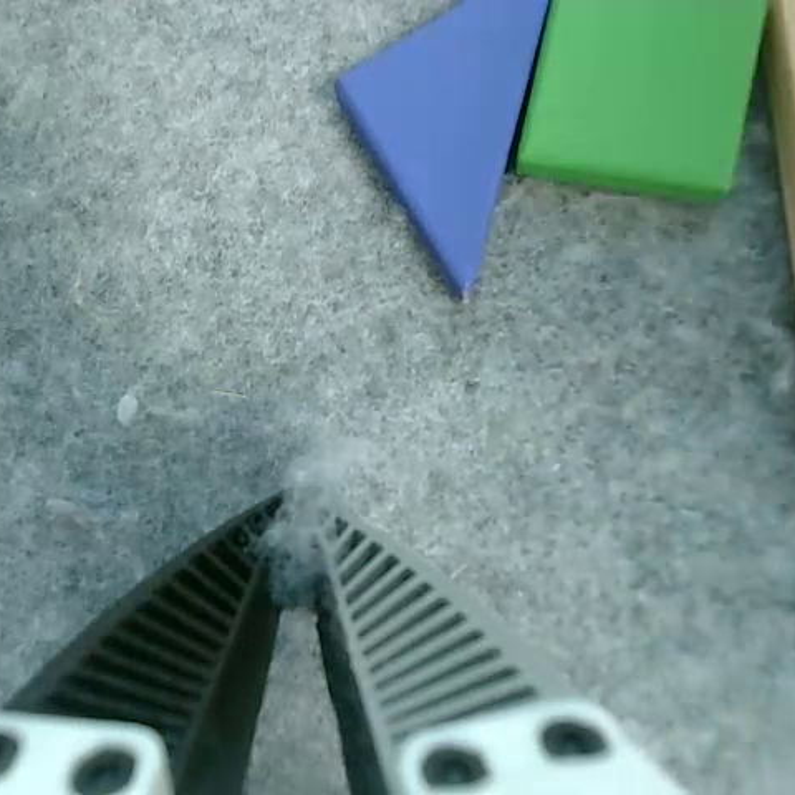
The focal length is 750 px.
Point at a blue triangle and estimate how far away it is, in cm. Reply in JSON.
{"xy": [454, 116], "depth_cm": 13.4}
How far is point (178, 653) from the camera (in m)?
0.095
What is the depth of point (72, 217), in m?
0.155
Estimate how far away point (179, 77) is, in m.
0.154
